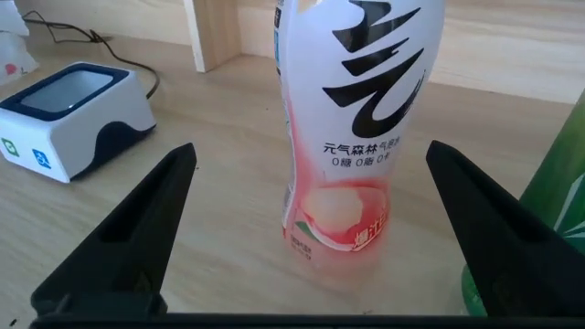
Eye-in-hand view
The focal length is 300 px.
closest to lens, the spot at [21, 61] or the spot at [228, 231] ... The spot at [228, 231]
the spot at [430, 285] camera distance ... 18.6 cm
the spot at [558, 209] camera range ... 9.2 cm
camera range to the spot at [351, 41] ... 9.3 cm
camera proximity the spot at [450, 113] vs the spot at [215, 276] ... The spot at [215, 276]
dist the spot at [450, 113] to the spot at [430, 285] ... 22.4 cm
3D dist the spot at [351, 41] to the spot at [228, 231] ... 17.2 cm
